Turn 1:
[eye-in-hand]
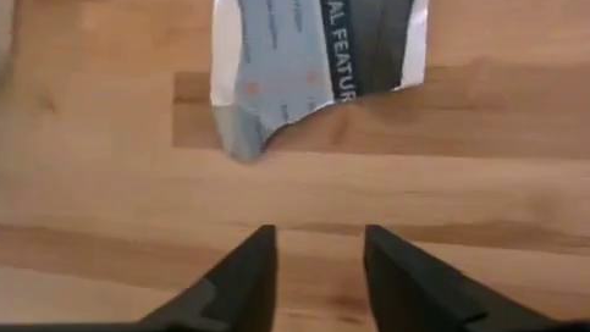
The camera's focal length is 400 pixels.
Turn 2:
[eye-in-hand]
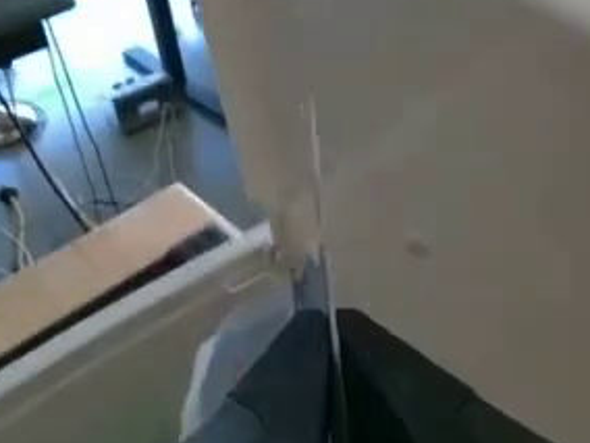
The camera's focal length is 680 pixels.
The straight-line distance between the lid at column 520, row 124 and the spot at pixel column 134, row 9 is 123 inches.
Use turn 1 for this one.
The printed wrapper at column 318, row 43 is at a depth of 8 inches.
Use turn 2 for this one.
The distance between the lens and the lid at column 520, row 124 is 5 inches.
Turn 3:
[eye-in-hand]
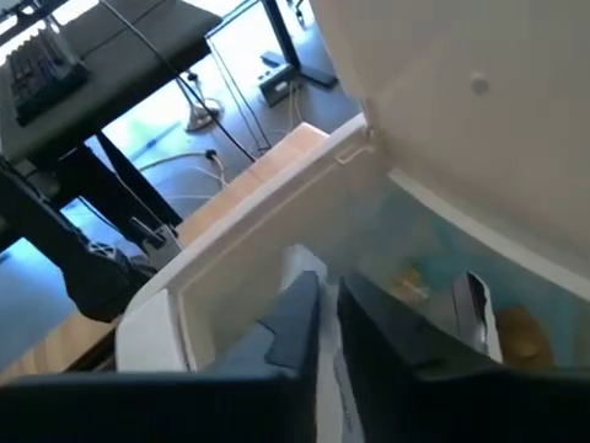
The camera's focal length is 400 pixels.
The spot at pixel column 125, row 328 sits 7 inches from the camera.
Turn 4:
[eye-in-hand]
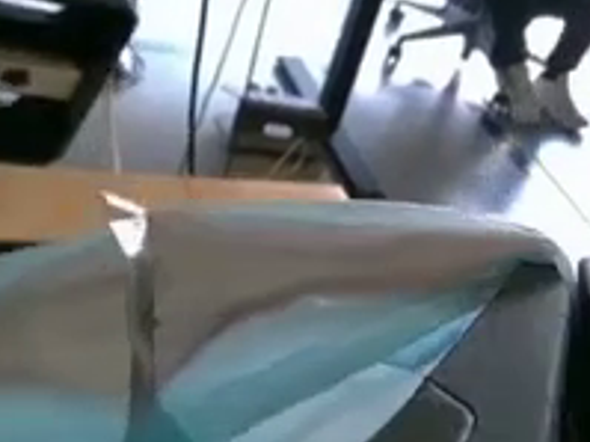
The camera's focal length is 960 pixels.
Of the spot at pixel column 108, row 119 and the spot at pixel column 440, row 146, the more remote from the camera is the spot at pixel column 440, row 146.
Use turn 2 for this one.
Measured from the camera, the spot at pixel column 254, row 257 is 10 inches away.
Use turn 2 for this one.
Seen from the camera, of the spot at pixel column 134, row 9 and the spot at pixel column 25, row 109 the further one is the spot at pixel column 134, row 9.
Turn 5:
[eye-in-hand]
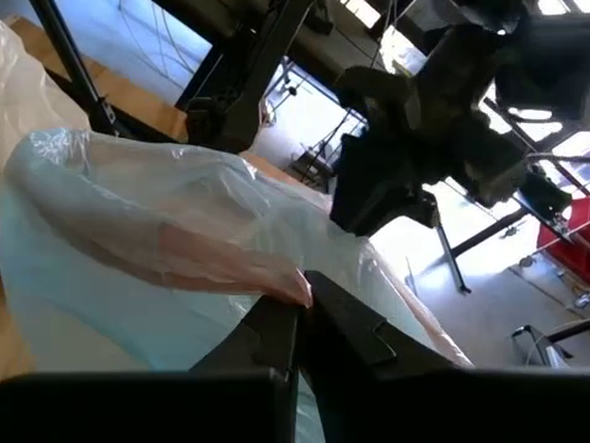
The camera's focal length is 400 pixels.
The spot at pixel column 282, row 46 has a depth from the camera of 21 inches.
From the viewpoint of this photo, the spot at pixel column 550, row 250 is 162 inches away.
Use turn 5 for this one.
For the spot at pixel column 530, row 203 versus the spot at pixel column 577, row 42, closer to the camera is the spot at pixel column 577, row 42.
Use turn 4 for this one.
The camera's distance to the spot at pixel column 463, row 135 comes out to 118 inches.
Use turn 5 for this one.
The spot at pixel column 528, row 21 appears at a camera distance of 11 inches.
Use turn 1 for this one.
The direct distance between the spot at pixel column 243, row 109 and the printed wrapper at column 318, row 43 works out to 2 inches.
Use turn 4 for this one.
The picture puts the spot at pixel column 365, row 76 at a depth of 125 inches.
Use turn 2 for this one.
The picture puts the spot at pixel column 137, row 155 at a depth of 85 inches.
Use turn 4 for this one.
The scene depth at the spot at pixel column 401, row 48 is 130 inches.
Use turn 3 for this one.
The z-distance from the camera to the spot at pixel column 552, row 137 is 5 inches.
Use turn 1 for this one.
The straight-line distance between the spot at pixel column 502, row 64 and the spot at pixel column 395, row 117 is 2 inches.
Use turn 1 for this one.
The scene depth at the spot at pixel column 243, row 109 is 9 inches.
